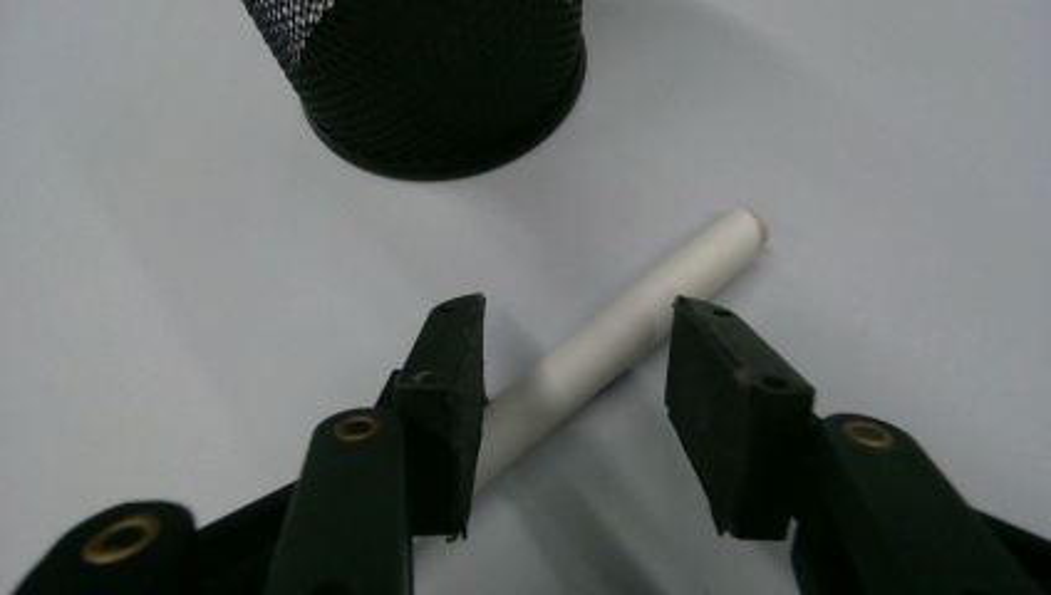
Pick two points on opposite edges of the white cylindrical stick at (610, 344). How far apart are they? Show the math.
True size ≈ 1.3 cm
Edges: (590, 320), (630, 368)
Apparent size = √((630 − 590)² + (368 − 320)²) = 62 px
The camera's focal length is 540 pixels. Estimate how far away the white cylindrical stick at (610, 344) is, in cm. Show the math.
Depth = focal length × true size ÷ apparent size = 540 × 1.3 ÷ 62 = 11.3 cm
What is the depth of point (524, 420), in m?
0.106
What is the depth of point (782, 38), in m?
0.155
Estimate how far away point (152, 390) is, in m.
0.122
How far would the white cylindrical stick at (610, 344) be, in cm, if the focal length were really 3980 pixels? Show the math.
Depth = focal length × true size ÷ apparent size = 3980 × 1.3 ÷ 62 = 83.5 cm
